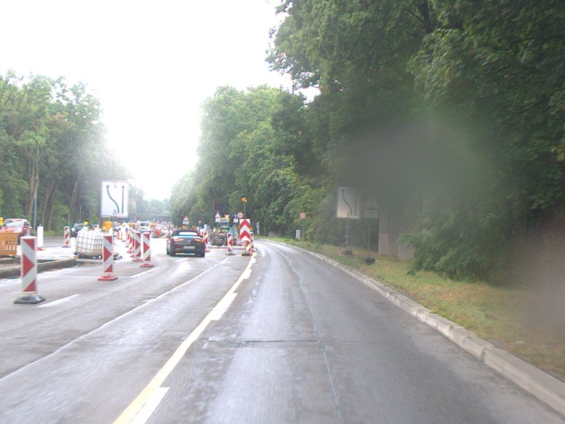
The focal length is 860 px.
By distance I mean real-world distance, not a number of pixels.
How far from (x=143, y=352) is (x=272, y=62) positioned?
48770 mm

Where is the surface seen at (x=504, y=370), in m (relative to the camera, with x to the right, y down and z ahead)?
(2.42, 1.64, 9.21)

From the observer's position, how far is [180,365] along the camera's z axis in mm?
9580

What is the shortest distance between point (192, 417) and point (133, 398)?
103cm

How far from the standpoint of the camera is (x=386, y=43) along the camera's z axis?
29.9 m

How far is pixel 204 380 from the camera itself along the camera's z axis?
28.1 ft

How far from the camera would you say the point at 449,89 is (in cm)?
1742

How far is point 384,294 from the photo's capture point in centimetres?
1984

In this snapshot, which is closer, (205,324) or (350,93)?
(205,324)

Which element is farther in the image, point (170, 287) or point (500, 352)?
point (170, 287)

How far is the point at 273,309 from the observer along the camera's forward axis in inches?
633

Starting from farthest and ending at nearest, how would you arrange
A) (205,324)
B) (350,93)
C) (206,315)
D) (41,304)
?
(350,93)
(41,304)
(206,315)
(205,324)

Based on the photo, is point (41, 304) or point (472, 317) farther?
point (41, 304)

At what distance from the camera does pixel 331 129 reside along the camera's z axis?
52.4 m

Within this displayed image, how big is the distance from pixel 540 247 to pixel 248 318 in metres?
12.1

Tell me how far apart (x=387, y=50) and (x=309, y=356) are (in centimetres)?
2784

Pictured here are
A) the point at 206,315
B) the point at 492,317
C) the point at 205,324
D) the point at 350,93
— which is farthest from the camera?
the point at 350,93

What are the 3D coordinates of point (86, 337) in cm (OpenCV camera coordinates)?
(-269, 163, 1190)

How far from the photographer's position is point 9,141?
72.9 metres

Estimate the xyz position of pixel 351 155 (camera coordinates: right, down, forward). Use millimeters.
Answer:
(3700, -2894, 45916)

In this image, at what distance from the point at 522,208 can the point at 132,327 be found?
1591cm

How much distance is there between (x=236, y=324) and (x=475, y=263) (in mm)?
11279

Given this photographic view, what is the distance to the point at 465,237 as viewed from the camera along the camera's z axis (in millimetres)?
24369
